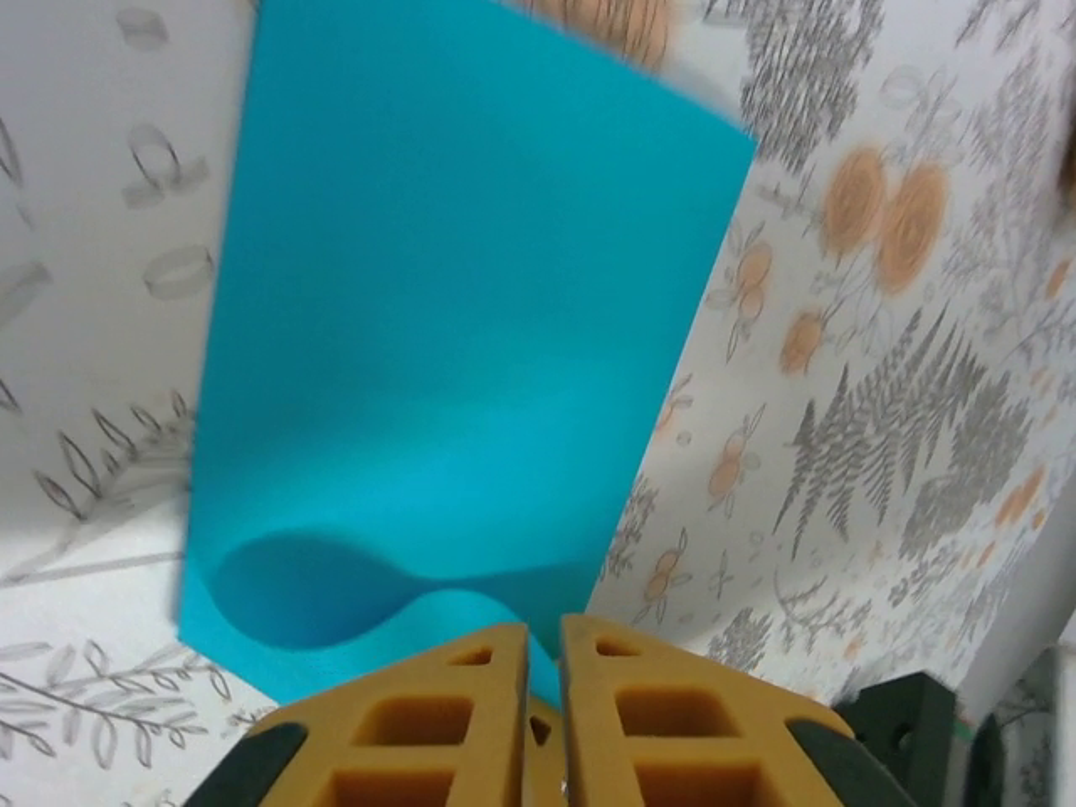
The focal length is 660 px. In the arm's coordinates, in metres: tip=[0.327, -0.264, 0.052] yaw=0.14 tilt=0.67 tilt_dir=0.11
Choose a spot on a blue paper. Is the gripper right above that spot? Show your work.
Blue paper: at (479, 217)
Going straight down, the gripper lands at: (409, 519)
Offset right in the picture ≈ 0.018 m
Offset up in the picture ≈ 0.053 m
Picture right, in the arm's axes = (cos(yaw), sin(yaw)) = (cos(0.14), sin(0.14)) = (0.990, 0.140)
Picture up, in the arm's axes = (-sin(yaw), cos(yaw)) = (-0.140, 0.990)
Move = offset right × picture right + offset up × picture up = 0.018 × (0.990, 0.140) + 0.053 × (-0.140, 0.990) = (0.010, 0.055) m
New position = tip + move = (0.327, -0.264) + (0.010, 0.055) = (0.337, -0.209) m
Distance to move = √(0.010² + 0.055²) = 0.056 m
Lined up (within 0.02 m)? 0.056 ≥ 0.02, so no
